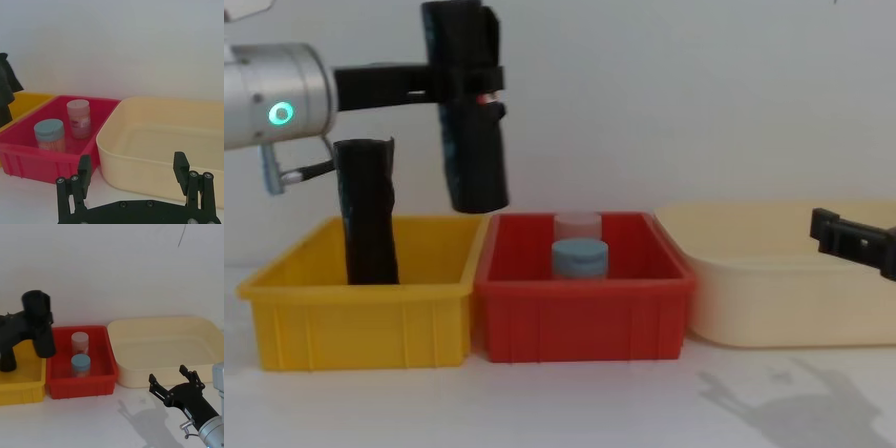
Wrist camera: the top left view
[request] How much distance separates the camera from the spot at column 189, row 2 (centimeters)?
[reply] About 39.9 cm
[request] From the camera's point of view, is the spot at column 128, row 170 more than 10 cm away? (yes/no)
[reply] Yes
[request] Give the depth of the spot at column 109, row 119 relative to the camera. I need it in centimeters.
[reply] About 38.5 cm
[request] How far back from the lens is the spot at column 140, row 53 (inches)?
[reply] About 18.8 in
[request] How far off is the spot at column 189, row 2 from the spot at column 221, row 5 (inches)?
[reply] About 2.4 in
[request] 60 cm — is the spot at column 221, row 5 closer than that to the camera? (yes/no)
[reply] Yes
